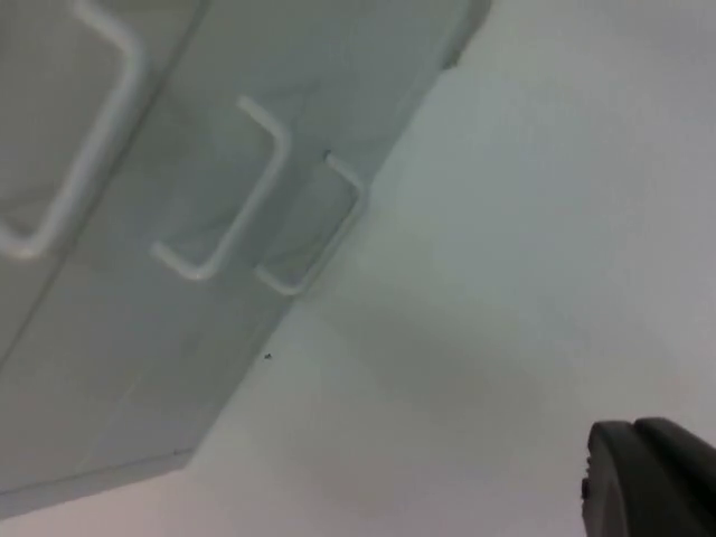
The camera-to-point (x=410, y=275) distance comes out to 36.7 centimetres.
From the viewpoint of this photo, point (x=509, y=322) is 34.6 centimetres away.
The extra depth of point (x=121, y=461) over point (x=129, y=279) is 8.2 centimetres.
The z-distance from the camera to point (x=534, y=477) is 33.5 centimetres.
